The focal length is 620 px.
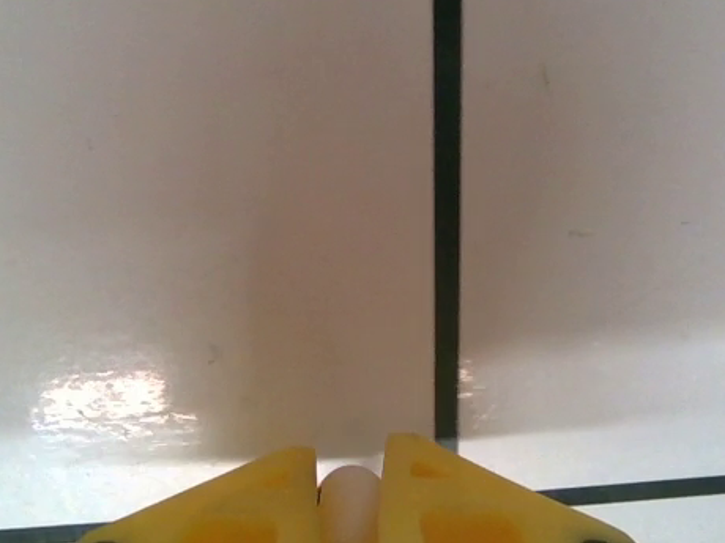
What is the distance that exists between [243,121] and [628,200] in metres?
0.056

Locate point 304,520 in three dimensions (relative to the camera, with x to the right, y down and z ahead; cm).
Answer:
(-0.6, 2.7, 6.8)

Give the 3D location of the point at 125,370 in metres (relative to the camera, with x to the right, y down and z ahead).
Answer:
(-0.036, 0.015, 0.093)

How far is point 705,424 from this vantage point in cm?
10.6

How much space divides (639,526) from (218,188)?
3.67 inches

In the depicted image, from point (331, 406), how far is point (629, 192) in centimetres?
5.5

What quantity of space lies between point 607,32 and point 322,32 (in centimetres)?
3.8

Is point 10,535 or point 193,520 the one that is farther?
point 10,535

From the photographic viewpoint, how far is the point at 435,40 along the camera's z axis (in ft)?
0.263

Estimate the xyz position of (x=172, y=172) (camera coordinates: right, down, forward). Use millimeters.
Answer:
(-26, -14, 83)

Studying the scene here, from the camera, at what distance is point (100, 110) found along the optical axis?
0.080 metres

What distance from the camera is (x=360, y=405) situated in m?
0.099

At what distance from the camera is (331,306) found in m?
0.093

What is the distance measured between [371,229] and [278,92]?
0.90 inches

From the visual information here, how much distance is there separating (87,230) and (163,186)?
0.042 feet

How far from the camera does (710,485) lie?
0.111 metres

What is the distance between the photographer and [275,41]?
3.09 inches

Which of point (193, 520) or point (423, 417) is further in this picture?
point (423, 417)

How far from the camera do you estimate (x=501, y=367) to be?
0.324 feet

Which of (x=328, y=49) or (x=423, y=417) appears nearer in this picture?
(x=328, y=49)

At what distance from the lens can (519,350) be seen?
9.8cm
